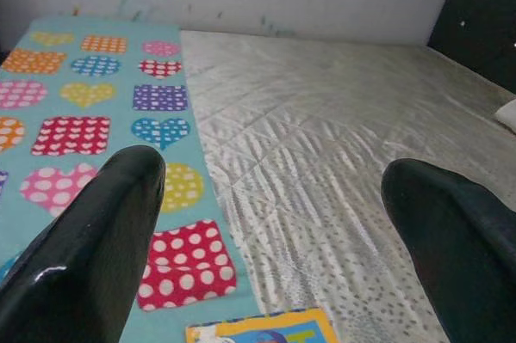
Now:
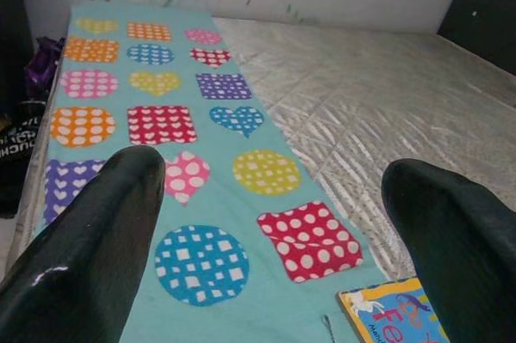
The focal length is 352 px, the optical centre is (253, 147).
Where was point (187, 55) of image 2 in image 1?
[135, 67]
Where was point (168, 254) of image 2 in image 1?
hidden
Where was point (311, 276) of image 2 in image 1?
[165, 304]
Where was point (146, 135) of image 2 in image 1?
[51, 146]
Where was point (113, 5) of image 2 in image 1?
[79, 19]
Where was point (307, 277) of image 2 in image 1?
[159, 305]
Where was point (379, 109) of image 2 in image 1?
[328, 123]
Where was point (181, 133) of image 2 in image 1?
[90, 145]
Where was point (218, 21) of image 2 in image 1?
[185, 33]
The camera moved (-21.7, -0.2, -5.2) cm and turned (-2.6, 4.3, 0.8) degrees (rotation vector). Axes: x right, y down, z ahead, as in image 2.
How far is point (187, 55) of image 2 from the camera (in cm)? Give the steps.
Match in image 1: (135, 67)
Lens distortion: small
Corrected for the turn = (135, 67) rotated by (2.6, -4.3, -0.8) degrees = (102, 49)
Parallax in x = 102 - 187 = -85 px
Pixels from centre = 102 - 253 = -151 px
Depth = (focal length × move right - pixels from centre × move ahead) / parallax = (352 × (-21.7) - (-151) × (-5.2)) / (-85) = (-7638.4 - 785.2) / (-85) = -8423.6 / (-85) = 99.1 cm
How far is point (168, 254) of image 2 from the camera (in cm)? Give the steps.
Match in image 1: hidden, so can't triangulate
Depth by eye ≈ 47.5 cm
